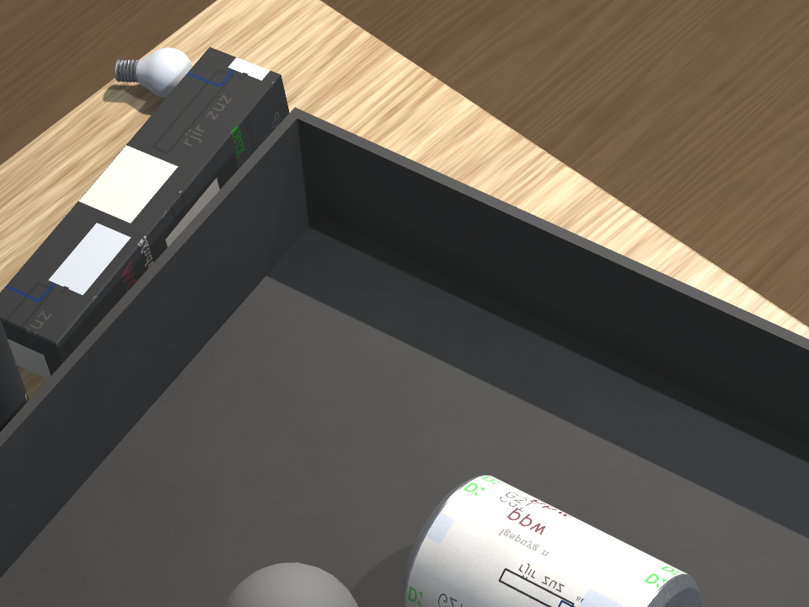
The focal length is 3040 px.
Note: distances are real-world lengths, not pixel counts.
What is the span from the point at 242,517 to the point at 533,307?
0.173 m

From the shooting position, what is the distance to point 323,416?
4.680 feet

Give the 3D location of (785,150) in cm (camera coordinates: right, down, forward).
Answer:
(29.3, -11.8, 234.0)

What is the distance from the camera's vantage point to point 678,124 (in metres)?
2.371

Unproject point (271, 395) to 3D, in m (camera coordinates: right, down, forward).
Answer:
(-0.063, 0.044, 1.438)

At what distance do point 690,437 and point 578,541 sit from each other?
5.28 inches

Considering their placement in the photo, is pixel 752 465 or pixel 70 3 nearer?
pixel 752 465

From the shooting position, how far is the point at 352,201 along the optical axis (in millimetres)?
1474

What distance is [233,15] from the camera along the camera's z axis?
5.262ft

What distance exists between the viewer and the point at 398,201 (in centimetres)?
144.8

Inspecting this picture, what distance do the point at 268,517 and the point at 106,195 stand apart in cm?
19.5

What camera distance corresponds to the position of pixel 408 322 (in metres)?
1.456

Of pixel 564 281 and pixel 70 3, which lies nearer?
pixel 564 281

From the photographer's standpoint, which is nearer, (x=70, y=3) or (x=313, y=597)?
(x=313, y=597)

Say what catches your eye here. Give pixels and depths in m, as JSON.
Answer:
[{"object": "bulb", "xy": [155, 70], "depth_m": 1.554}]

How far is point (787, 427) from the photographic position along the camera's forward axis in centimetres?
138.3

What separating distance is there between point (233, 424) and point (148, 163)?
148 millimetres

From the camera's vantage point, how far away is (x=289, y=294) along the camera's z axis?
1.476m
